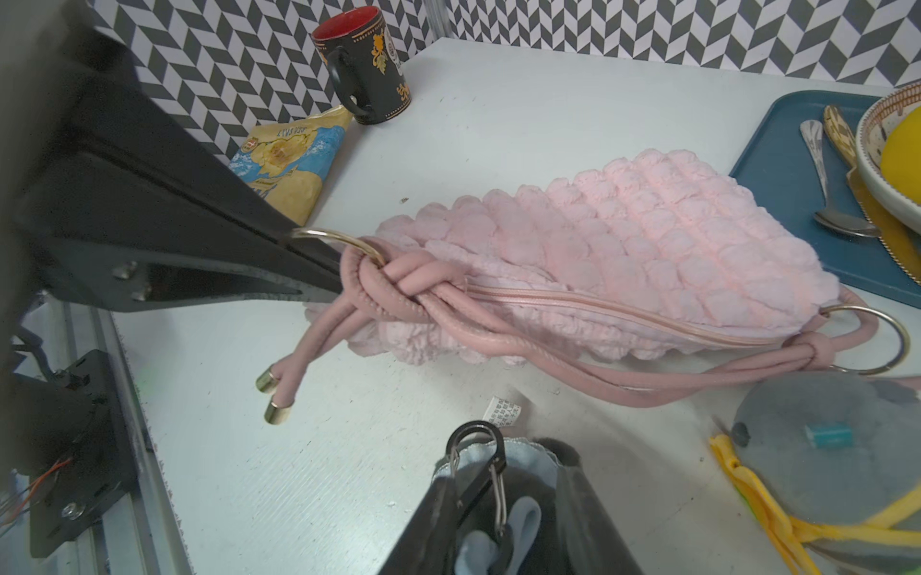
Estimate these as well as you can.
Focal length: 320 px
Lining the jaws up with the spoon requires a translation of 266 mm right and 28 mm up.
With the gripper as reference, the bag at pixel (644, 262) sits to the right.
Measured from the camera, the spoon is 241 mm away.
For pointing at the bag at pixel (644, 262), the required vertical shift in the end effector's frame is up.
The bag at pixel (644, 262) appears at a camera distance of 184 mm.
